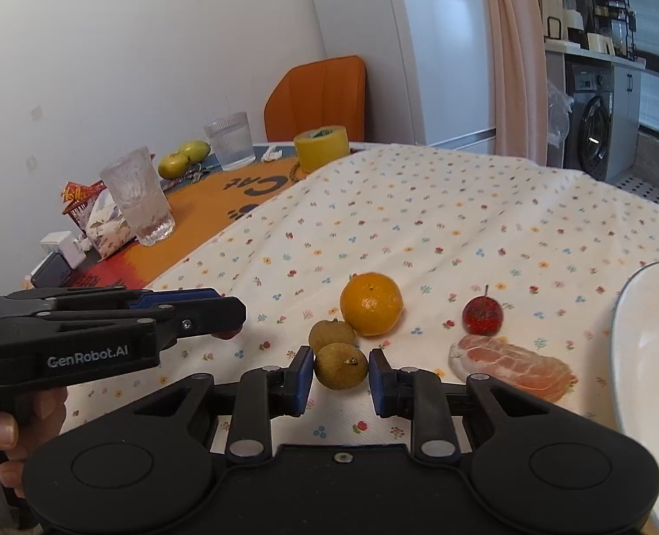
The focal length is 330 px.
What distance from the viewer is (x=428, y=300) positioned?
217 mm

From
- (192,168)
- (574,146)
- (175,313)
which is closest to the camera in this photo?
(175,313)

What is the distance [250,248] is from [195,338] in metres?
0.115

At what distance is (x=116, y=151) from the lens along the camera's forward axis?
3.139 feet

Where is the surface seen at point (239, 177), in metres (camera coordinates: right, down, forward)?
(-0.157, -0.156, 0.538)

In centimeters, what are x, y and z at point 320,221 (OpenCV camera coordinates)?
(-0.9, -4.8, 33.7)

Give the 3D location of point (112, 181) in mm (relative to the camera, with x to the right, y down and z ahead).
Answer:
(-280, -112, 340)

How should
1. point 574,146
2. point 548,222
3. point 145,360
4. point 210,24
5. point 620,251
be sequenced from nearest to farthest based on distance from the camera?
point 145,360
point 620,251
point 548,222
point 210,24
point 574,146

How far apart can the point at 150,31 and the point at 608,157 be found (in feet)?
7.765

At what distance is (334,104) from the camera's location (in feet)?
3.182

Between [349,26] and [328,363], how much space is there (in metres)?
1.123

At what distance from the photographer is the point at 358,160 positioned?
17.16 inches

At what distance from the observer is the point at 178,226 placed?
437mm

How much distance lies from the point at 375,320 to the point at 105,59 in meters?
1.282

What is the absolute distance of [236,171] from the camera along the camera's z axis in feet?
1.898

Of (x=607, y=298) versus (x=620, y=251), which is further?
(x=620, y=251)

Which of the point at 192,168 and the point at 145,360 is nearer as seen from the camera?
the point at 145,360

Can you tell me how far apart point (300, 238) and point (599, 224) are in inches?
11.87

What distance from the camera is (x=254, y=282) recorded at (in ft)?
0.869

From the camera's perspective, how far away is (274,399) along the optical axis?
93mm

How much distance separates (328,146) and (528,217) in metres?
0.292

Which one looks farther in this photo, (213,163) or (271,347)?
(213,163)

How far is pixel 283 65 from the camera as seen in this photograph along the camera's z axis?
1089 millimetres
